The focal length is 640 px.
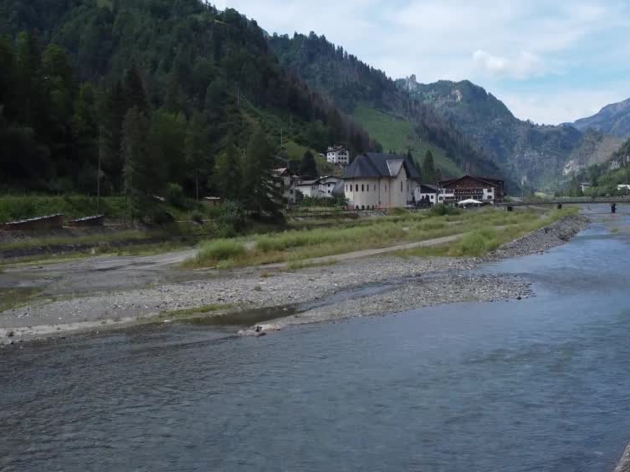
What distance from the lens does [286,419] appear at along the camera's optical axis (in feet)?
45.9

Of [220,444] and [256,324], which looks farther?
[256,324]

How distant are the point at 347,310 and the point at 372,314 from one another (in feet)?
4.13

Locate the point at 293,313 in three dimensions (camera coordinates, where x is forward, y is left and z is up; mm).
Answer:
(27101, 957, -3254)

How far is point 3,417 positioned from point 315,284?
2337 centimetres

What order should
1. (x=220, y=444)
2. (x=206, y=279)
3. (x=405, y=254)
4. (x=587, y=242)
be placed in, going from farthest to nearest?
(x=587, y=242)
(x=405, y=254)
(x=206, y=279)
(x=220, y=444)

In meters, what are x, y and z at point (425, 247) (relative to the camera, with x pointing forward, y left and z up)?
(56.89, -9.47, -0.95)

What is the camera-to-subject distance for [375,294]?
32.5m

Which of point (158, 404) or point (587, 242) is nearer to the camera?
point (158, 404)

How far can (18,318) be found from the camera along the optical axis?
24.6 m

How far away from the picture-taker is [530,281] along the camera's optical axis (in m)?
38.3

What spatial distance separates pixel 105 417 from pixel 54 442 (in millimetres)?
1559

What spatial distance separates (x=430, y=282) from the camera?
36.9 m

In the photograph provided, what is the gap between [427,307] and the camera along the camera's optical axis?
2904 centimetres

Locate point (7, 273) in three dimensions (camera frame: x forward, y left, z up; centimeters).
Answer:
(4181, 2071, -254)

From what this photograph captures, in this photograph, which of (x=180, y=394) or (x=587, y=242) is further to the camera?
(x=587, y=242)

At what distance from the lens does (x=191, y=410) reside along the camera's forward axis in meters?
14.5

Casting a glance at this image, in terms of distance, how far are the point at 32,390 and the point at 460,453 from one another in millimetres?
10164

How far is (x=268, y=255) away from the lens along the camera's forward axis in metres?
51.4

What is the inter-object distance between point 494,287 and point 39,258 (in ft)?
119

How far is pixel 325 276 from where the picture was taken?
132 feet

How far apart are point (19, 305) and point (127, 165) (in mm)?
43722

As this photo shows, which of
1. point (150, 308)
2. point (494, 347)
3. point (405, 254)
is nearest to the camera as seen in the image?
point (494, 347)
